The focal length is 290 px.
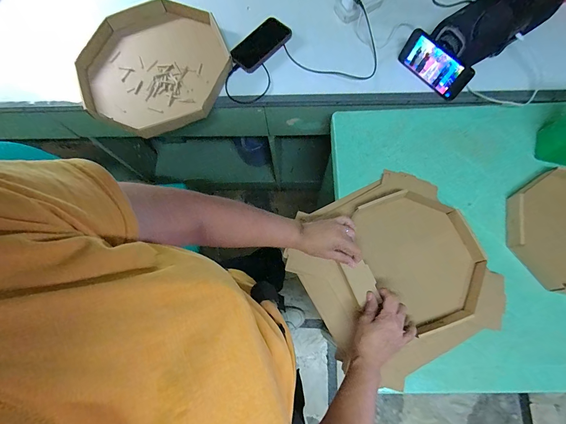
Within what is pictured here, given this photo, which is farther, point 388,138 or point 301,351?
point 301,351

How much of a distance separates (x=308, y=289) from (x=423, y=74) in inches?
22.12

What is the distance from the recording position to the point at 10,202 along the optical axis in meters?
0.163

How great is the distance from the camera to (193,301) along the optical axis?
0.218m

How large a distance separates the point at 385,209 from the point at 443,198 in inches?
5.39

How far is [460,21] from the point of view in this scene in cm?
61.0

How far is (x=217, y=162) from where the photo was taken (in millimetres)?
1352

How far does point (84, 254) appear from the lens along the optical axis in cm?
17.7

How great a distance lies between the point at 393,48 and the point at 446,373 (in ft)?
2.392

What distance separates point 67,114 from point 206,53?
0.406 meters

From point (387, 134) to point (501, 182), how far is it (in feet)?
0.875

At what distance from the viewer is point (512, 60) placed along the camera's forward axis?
67.8cm

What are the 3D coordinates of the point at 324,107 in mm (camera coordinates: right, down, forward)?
(103, -261, 725)

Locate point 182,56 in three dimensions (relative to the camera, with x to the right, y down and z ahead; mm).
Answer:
(-251, -388, 728)

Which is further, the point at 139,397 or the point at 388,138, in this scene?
the point at 388,138

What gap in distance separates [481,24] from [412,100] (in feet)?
0.599

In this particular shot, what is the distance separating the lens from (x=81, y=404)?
0.146 m

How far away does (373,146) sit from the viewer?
0.668m

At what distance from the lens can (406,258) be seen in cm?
59.7

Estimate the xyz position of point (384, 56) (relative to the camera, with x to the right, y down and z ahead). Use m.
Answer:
(0.248, -0.381, 0.714)

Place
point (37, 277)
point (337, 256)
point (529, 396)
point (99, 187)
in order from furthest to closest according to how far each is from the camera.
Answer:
point (529, 396) → point (337, 256) → point (99, 187) → point (37, 277)

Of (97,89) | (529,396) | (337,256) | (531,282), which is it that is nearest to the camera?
(337,256)

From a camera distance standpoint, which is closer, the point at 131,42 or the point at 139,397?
the point at 139,397
